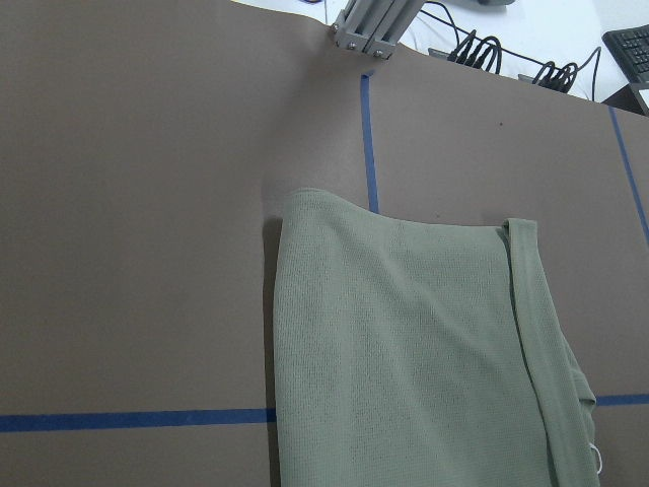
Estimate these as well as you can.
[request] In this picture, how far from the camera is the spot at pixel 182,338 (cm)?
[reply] 35.0
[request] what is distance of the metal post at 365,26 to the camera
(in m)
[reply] 0.496
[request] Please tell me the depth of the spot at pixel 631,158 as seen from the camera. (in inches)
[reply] 25.7
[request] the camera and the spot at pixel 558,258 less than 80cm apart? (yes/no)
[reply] yes
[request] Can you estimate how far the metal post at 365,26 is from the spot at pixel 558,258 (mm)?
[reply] 331
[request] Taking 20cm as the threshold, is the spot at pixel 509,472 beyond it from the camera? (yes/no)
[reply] yes
